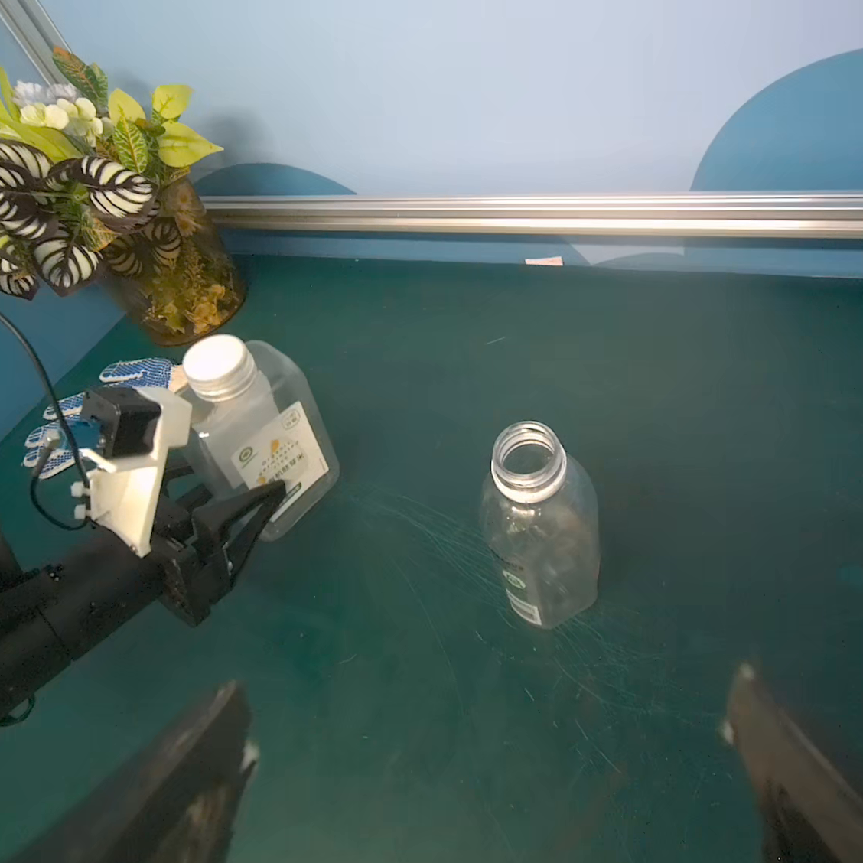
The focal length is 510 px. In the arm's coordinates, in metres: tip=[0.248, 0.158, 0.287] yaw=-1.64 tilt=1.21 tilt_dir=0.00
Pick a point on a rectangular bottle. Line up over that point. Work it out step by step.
Rectangular bottle: at (295, 454)
Spot straight below the gripper: (573, 859)
Offset right in the picture ≈ -0.183 m
Offset up in the picture ≈ 0.226 m
Picture right, in the arm's axes = (cos(yaw), sin(yaw)) = (cos(-1.64), sin(-1.64)) = (-0.069, -0.998)
Picture up, in the arm's axes = (-sin(yaw), cos(yaw)) = (0.998, -0.069)
Move = offset right · picture right + offset up · picture up = -0.183 · (-0.069, -0.998) + 0.226 · (0.998, -0.069) = (0.238, 0.167) m
New position = tip + move = (0.248, 0.158) + (0.238, 0.167) = (0.486, 0.325) m
Length of the move = √(0.238² + 0.167²) = 0.291 m
Lined up before the move (within 0.02 m)? 0.291 ≥ 0.02, so no
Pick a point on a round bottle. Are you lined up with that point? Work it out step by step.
Round bottle: at (542, 526)
Spot straight below the gripper: (573, 859)
Offset right in the picture ≈ 0.004 m
Offset up in the picture ≈ 0.127 m
Picture right, in the arm's axes = (cos(yaw), sin(yaw)) = (cos(-1.64), sin(-1.64)) = (-0.069, -0.998)
Picture up, in the arm's axes = (-sin(yaw), cos(yaw)) = (0.998, -0.069)
Move = offset right · picture right + offset up · picture up = 0.004 · (-0.069, -0.998) + 0.127 · (0.998, -0.069) = (0.126, -0.013) m
New position = tip + move = (0.248, 0.158) + (0.126, -0.013) = (0.374, 0.145) m
Length of the move = √(0.126² + (-0.013)²) = 0.127 m
Lined up (within 0.02 m)? 0.127 ≥ 0.02, so no
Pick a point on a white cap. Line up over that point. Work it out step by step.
White cap: at (218, 366)
Spot straight below the gripper: (573, 859)
Offset right in the picture ≈ -0.196 m
Offset up in the picture ≈ 0.227 m
Picture right, in the arm's axes = (cos(yaw), sin(yaw)) = (cos(-1.64), sin(-1.64)) = (-0.069, -0.998)
Picture up, in the arm's axes = (-sin(yaw), cos(yaw)) = (0.998, -0.069)
Move = offset right · picture right + offset up · picture up = -0.196 · (-0.069, -0.998) + 0.227 · (0.998, -0.069) = (0.240, 0.180) m
New position = tip + move = (0.248, 0.158) + (0.240, 0.180) = (0.488, 0.338) m
Length of the move = √(0.240² + 0.180²) = 0.300 m
Lined up before the move (within 0.02 m)? 0.300 ≥ 0.02, so no
